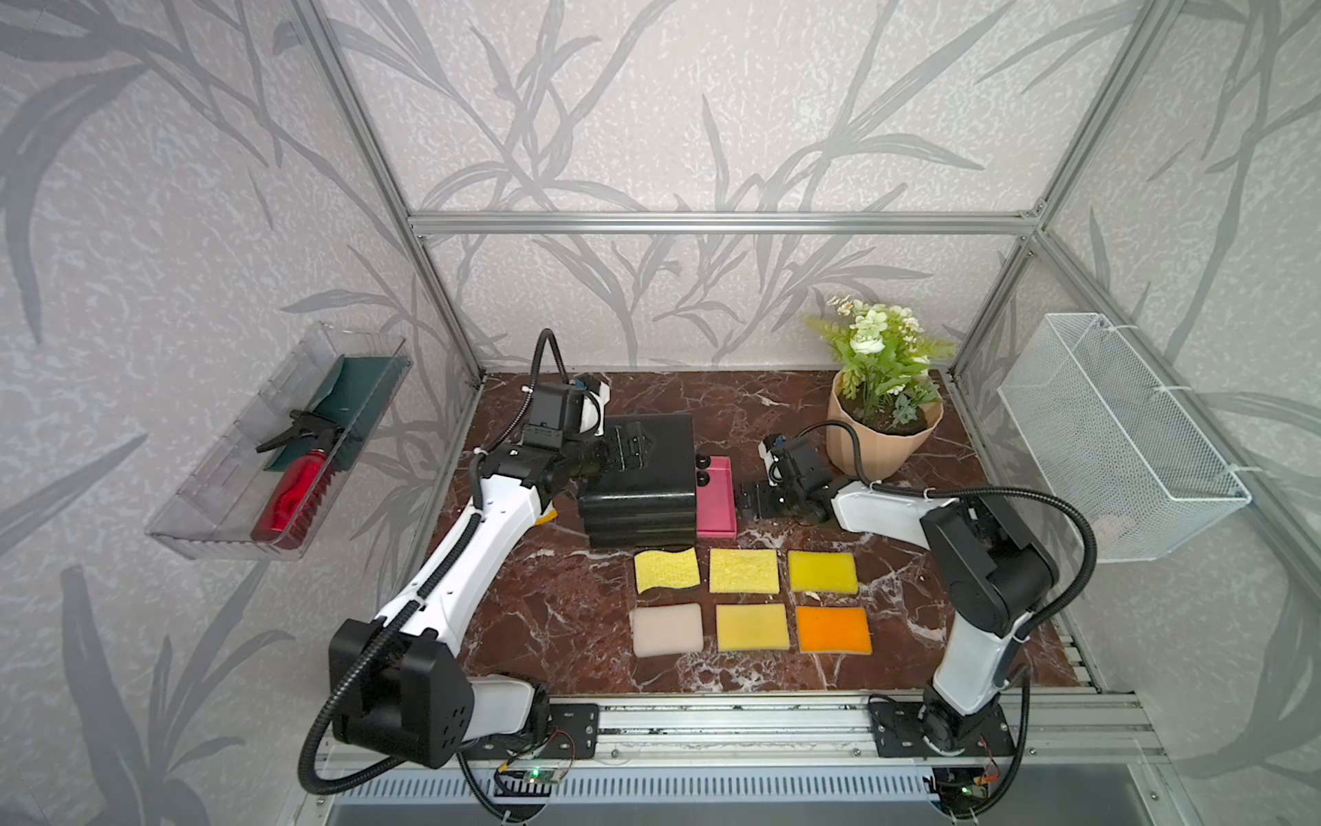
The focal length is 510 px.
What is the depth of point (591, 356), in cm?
124.4
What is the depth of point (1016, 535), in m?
0.518
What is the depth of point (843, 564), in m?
0.909
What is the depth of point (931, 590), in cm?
89.4
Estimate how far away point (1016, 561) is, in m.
0.509
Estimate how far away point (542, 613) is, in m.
0.865
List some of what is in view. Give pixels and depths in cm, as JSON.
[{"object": "pale yellow foam sponge", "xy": [740, 626], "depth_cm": 83.3}, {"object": "wavy yellow cloth sponge", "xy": [653, 568], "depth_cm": 89.4}, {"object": "bright yellow foam sponge", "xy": [835, 573], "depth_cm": 90.1}, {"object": "orange foam sponge", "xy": [822, 629], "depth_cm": 84.2}, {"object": "yellow cellulose sponge", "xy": [731, 570], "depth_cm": 90.1}, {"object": "green artificial plant", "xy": [874, 346], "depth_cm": 85.2}]
